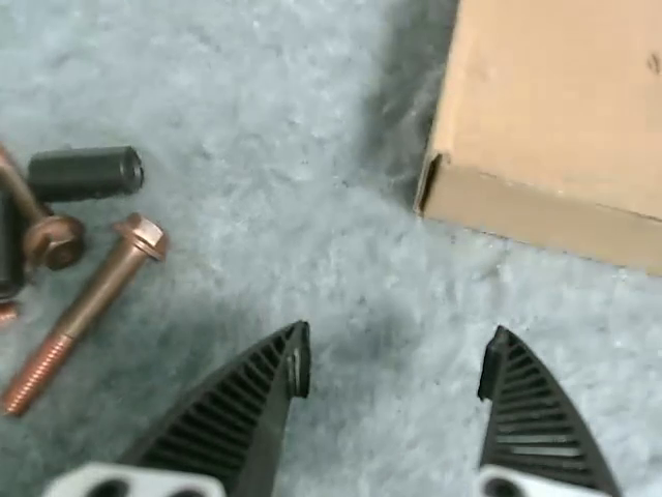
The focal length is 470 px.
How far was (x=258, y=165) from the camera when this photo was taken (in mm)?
171

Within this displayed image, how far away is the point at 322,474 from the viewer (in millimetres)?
134

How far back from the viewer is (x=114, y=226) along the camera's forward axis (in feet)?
0.50

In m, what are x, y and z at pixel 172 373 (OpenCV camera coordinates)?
(-0.053, 0.039, 0.145)

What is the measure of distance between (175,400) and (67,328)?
0.04 meters

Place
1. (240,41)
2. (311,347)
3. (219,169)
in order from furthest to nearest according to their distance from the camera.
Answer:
(240,41) > (219,169) > (311,347)

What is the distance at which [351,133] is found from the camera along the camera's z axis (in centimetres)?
17.5

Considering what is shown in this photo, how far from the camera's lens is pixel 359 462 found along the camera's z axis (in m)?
0.14

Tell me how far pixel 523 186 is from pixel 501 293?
0.04 metres

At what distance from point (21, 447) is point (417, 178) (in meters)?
0.15

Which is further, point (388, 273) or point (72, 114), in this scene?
point (72, 114)

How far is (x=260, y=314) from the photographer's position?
151 mm

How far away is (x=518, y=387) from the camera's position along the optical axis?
9.7 centimetres

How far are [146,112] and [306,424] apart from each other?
0.424ft

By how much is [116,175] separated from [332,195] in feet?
0.24

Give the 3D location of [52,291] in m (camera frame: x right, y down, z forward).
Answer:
(-0.096, 0.014, 0.155)

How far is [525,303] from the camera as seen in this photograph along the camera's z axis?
0.15m

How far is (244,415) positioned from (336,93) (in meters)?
0.13

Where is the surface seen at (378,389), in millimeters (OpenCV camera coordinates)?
(11, 43, 142)

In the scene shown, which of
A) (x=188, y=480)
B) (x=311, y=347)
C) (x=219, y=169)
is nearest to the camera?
(x=188, y=480)

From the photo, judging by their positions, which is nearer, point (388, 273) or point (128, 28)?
point (388, 273)

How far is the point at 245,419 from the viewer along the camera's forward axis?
0.301 feet

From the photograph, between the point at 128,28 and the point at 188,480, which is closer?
the point at 188,480
